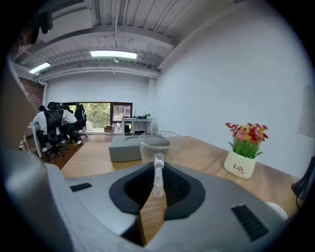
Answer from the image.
[request] How far is pixel 127,85 away from pixel 214,168? I need it in m.
[reply] Looks like 3.65 m.
[request] How far is pixel 135,123 away from pixel 180,103? I need it in m.
[reply] Looks like 2.27 m.
[request] How far is pixel 203,110 away from pixel 114,100? I need it in m.
[reply] Looks like 3.30 m.
[request] What distance separates pixel 166,85 from the camera? I need it in m.
[reply] Its depth is about 2.12 m.
[request] Compute the depth of pixel 114,100 in camera coordinates. I need it in m.
[reply] 2.91 m or so.
[request] I want to know how far pixel 180,103 is from the camera. I need it in m.
[reply] Approximately 1.56 m.
